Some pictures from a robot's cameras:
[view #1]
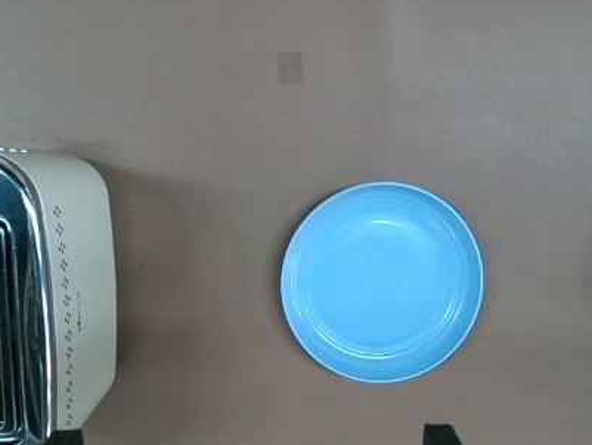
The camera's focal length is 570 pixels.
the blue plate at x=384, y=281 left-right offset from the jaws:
Right by 10.0 centimetres
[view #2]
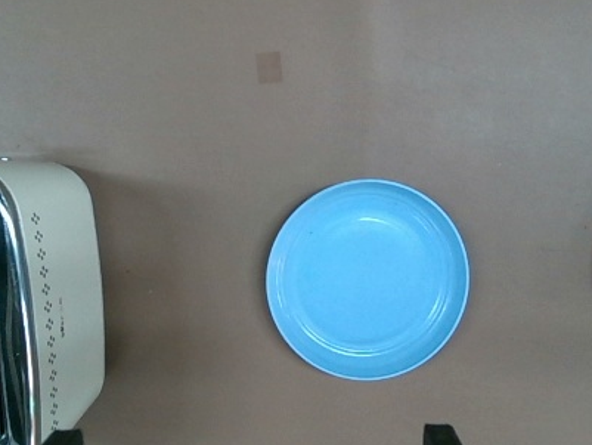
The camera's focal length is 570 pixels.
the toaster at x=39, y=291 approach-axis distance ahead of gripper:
24.6 centimetres
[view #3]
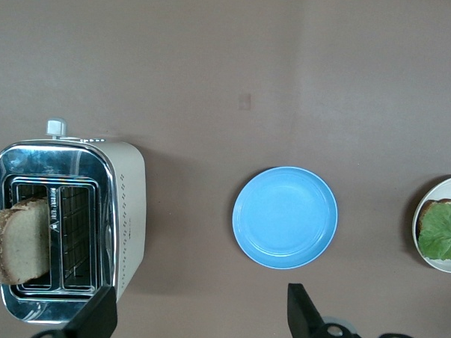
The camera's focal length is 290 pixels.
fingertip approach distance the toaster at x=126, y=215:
24.7 centimetres
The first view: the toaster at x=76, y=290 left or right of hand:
Left
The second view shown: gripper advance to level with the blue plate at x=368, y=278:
40.7 centimetres
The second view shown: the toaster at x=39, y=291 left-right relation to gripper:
Left
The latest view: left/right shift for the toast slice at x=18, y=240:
Left by 23.3 centimetres
